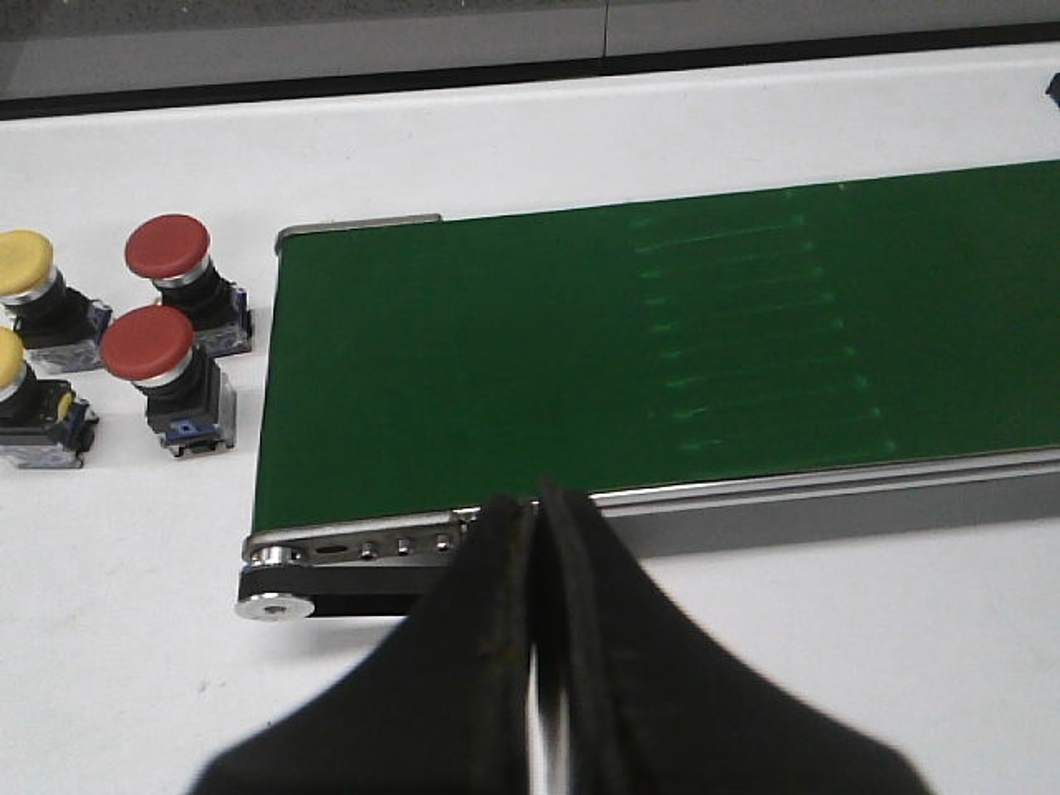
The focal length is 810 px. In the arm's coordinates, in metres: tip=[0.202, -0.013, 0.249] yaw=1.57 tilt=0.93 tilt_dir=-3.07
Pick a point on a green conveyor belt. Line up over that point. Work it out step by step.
Green conveyor belt: pixel (822, 327)
Where the gripper would land: (567, 787)
Gap right in the image: about 0.112 m
Gap up in the image: about 0.169 m
Image right, in the arm's axes = (cos(yaw), sin(yaw)) = (cos(1.57), sin(1.57)) = (0.001, 1.000)
Image up, in the arm's axes = (-sin(yaw), cos(yaw)) = (-1.000, 0.001)
Move = gap right * image right + gap up * image up = 0.112 * (0.001, 1.000) + 0.169 * (-1.000, 0.001) = (-0.169, 0.112) m
Goal = tip + move = (0.202, -0.013) + (-0.169, 0.112) = (0.033, 0.099) m
Length of the move = sqrt((-0.169)^2 + 0.112^2) = 0.203 m
Lined up already (within 0.02 m)? 0.203 >= 0.02, so no
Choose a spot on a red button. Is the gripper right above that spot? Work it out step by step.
Red button: pixel (168, 247)
Where the gripper would land: (567, 787)
Gap right in the image: about -0.179 m
Gap up in the image: about 0.212 m
Image right, in the arm's axes = (cos(yaw), sin(yaw)) = (cos(1.57), sin(1.57)) = (0.001, 1.000)
Image up, in the arm's axes = (-sin(yaw), cos(yaw)) = (-1.000, 0.001)
Move = gap right * image right + gap up * image up = -0.179 * (0.001, 1.000) + 0.212 * (-1.000, 0.001) = (-0.212, -0.179) m
Goal = tip + move = (0.202, -0.013) + (-0.212, -0.179) = (-0.010, -0.192) m
Length of the move = sqrt((-0.212)^2 + (-0.179)^2) = 0.277 m
Lined up (within 0.02 m)? 0.277 >= 0.02, so no
